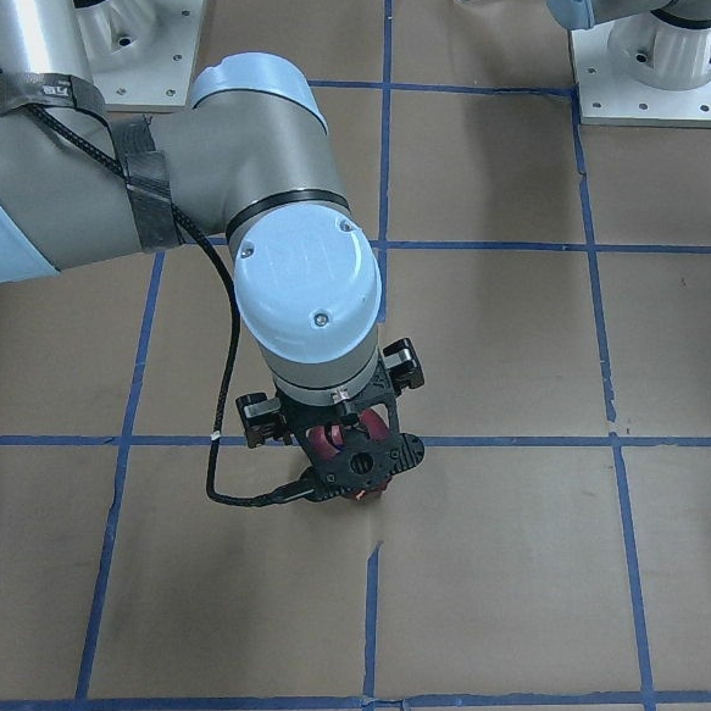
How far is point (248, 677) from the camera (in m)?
0.740
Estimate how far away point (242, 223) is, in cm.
49.7
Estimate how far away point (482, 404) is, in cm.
87.3
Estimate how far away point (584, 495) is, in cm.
83.4
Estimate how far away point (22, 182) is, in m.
0.464
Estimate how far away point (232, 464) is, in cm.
83.5
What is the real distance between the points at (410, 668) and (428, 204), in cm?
50.9
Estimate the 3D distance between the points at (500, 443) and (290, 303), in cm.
46.3
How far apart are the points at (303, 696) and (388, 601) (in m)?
0.107
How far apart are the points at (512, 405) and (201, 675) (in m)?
0.381
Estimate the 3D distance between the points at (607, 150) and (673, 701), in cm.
62.4
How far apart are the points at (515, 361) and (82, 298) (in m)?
0.472
